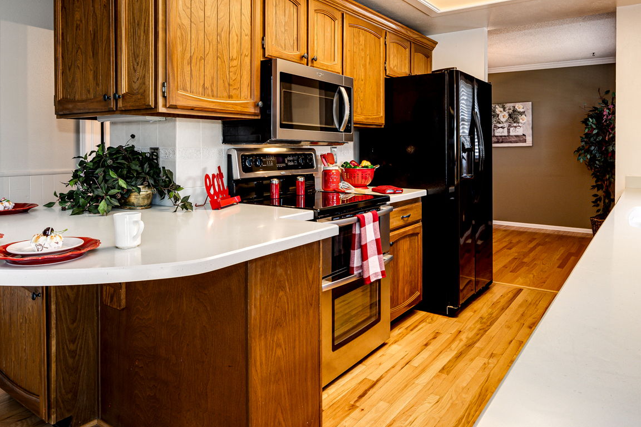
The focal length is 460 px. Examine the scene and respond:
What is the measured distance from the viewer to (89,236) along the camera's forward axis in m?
1.59

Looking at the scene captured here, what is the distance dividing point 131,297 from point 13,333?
682 millimetres

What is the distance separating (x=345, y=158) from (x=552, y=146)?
3839 millimetres

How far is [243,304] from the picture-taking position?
1.53 metres

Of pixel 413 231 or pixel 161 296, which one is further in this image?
pixel 413 231

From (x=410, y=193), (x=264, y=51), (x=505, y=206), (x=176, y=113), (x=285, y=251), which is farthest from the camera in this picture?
(x=505, y=206)

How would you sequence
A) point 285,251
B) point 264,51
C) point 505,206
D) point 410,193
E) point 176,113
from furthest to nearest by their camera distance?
1. point 505,206
2. point 410,193
3. point 264,51
4. point 176,113
5. point 285,251

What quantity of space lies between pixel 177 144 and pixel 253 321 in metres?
1.15

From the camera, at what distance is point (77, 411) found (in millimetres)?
2032

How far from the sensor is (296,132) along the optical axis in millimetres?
2538

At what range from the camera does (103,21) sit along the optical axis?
2.10 meters

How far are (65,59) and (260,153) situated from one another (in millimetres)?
1138

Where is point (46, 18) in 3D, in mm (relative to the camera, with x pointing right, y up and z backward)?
(-2010, 1443, -3208)

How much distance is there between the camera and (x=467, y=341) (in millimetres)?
2914

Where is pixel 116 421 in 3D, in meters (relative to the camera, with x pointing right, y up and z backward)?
(-0.85, -0.85, -2.03)

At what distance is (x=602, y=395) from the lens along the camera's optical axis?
1.98 ft

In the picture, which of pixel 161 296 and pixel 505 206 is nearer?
pixel 161 296

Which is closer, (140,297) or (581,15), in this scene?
(140,297)

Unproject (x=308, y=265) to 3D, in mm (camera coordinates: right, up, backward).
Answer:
(-46, -186, -1773)

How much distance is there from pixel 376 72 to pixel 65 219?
2320mm

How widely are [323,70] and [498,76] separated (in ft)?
15.2

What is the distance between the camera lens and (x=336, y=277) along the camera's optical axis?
7.73ft

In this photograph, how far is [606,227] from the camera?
1848 millimetres
